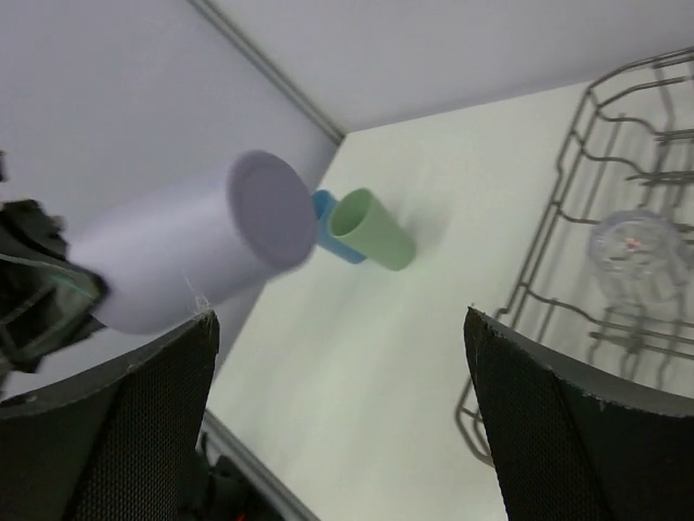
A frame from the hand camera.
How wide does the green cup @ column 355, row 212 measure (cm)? 6.9
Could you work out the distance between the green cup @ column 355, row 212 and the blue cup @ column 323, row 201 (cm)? 8.6
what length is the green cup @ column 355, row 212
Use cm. 14.1
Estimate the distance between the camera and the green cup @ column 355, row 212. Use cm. 66.3
